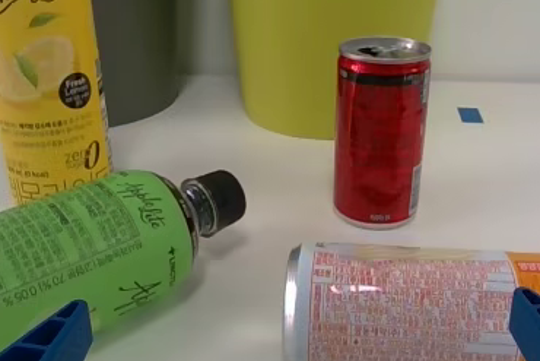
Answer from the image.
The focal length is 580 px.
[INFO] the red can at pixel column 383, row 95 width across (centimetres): 4.9
